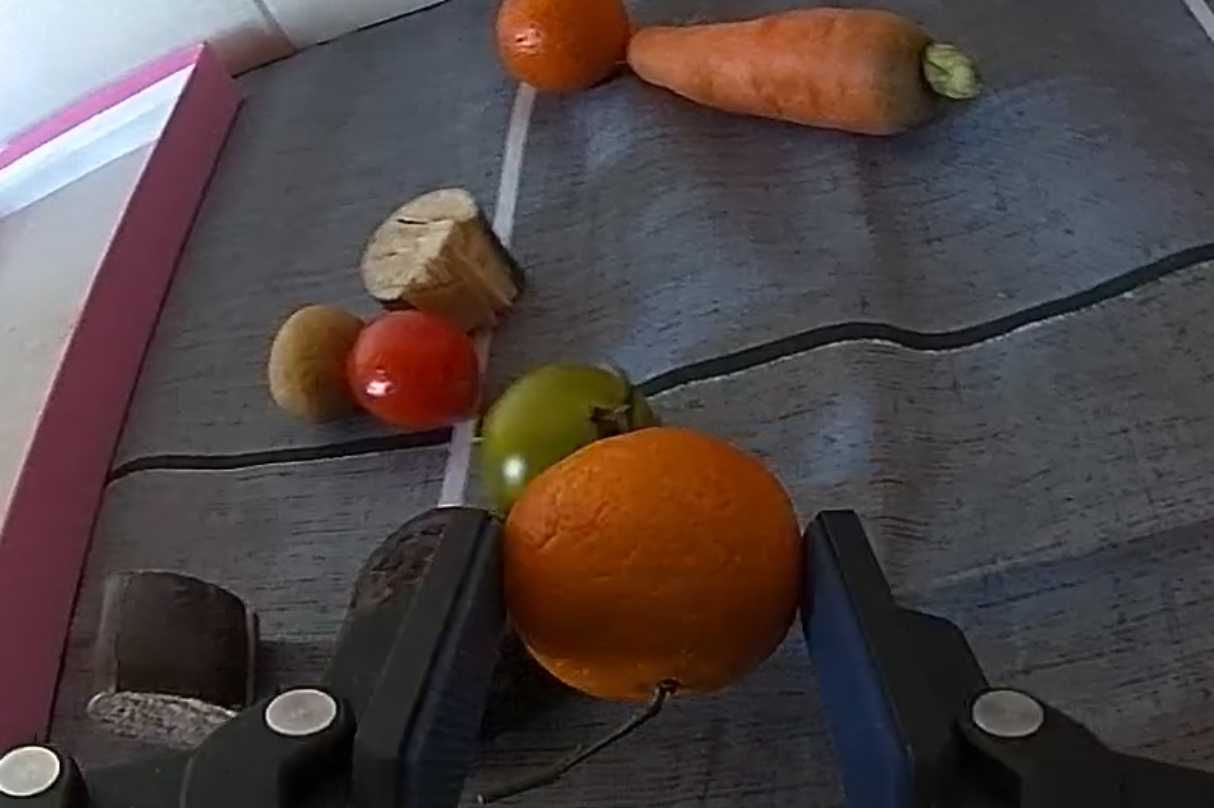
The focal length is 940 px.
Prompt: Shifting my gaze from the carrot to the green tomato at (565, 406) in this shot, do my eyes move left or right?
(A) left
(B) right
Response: A

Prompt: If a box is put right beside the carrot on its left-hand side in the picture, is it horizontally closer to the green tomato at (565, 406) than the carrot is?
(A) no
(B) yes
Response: B

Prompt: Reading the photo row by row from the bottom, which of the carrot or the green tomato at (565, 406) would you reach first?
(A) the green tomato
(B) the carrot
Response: A

